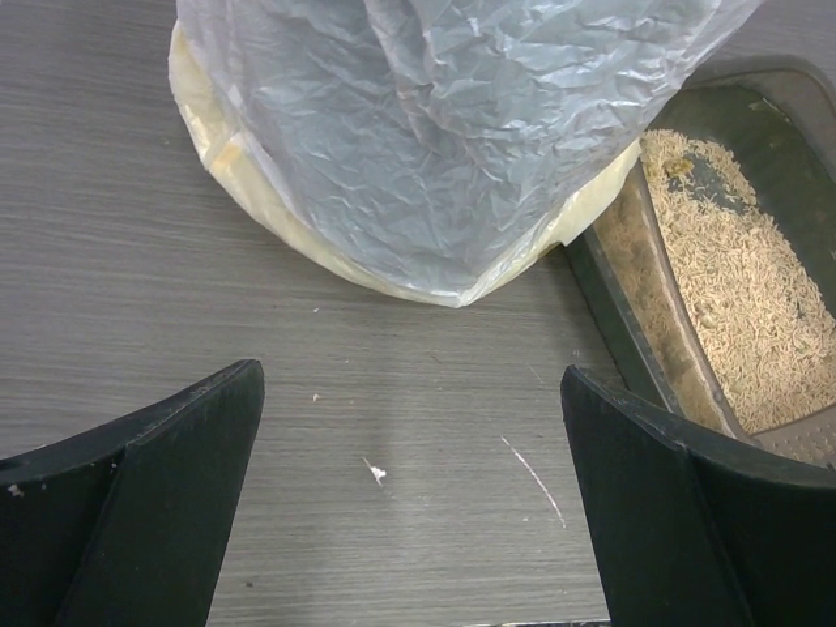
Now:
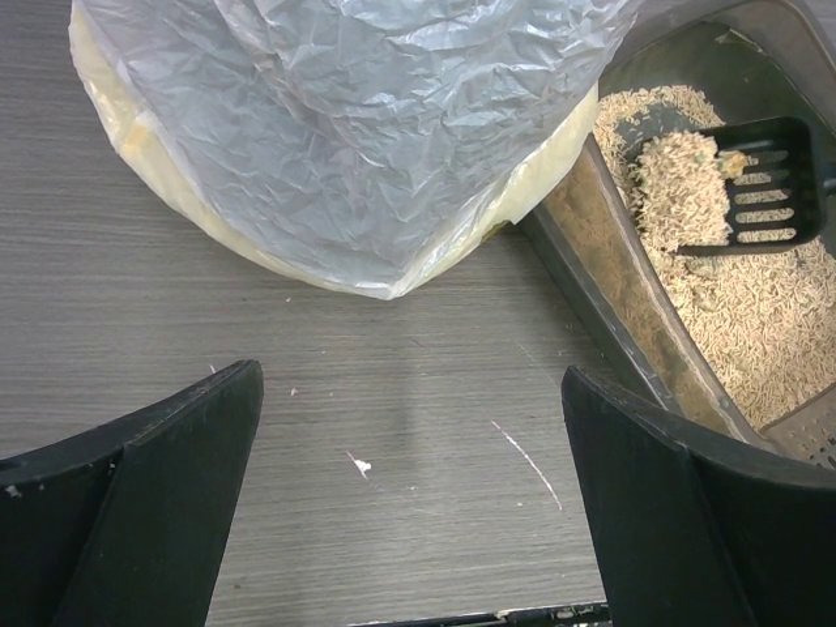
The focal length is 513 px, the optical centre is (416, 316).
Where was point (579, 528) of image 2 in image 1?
[581, 546]
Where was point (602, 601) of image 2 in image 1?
[603, 619]
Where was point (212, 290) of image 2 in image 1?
[244, 296]
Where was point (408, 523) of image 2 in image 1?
[418, 531]
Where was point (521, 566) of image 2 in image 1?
[525, 580]
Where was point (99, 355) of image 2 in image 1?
[132, 350]
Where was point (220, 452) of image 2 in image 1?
on the gripper
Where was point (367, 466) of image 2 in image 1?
[382, 474]
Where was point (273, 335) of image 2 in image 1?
[300, 342]
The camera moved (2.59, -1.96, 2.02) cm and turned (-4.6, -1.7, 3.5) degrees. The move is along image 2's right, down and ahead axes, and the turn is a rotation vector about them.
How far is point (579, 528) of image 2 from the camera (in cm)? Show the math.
Match in image 1: (581, 546)
Lens distortion: small
Corrected for the turn = (581, 546) rotated by (4.6, 1.7, -3.5) degrees = (605, 490)
Parallax in y = 490 - 528 = -38 px
Pixels from centre = 490 - 316 = 174 px
Depth = (focal length * move down - pixels from centre * move ahead) / parallax = (513 * (-1.96) - 174 * 2.02) / (-38) = (-1005.48 - 351.48) / (-38) = -1356.96 / (-38) = 35.7 cm
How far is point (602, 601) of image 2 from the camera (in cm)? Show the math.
Match in image 1: (603, 619)
Lens distortion: small
Corrected for the turn = (603, 619) rotated by (4.6, 1.7, -3.5) degrees = (629, 557)
Parallax in y = 557 - 601 = -44 px
Pixels from centre = 557 - 316 = 241 px
Depth = (focal length * move down - pixels from centre * move ahead) / parallax = (513 * (-1.96) - 241 * 2.02) / (-44) = (-1005.48 - 486.82) / (-44) = -1492.3 / (-44) = 33.9 cm
